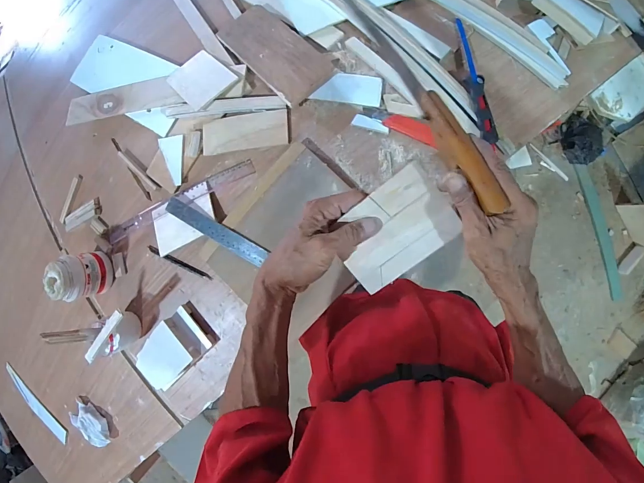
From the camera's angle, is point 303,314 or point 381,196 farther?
point 303,314

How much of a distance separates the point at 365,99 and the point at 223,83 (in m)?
0.230

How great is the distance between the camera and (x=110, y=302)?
1.955ft

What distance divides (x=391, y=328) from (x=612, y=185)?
55.00 inches

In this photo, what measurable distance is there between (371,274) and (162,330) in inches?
14.46

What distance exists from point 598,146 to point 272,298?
1.433 meters

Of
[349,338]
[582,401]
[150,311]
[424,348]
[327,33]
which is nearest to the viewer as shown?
[582,401]

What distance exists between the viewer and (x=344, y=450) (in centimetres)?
22.0

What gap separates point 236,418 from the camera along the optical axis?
0.327 m

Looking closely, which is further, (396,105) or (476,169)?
(396,105)

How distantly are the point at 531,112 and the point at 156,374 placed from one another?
77.8 centimetres

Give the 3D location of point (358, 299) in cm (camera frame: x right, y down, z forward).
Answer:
(6.2, 9.8, 58.8)

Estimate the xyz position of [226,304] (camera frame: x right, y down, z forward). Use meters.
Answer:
(-0.157, 0.099, 0.555)

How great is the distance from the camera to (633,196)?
111.3cm

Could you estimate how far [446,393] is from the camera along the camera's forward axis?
0.291 metres

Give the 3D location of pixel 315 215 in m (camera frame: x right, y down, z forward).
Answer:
(-0.006, -0.026, 0.344)

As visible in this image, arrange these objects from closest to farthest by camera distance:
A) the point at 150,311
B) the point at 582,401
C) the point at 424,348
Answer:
the point at 582,401 → the point at 424,348 → the point at 150,311

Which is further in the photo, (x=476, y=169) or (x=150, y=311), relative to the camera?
(x=150, y=311)

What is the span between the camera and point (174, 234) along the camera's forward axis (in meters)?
0.546

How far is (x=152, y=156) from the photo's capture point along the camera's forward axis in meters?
0.571

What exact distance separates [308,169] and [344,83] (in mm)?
150

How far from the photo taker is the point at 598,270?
117.0 cm

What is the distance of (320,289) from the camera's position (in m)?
0.523
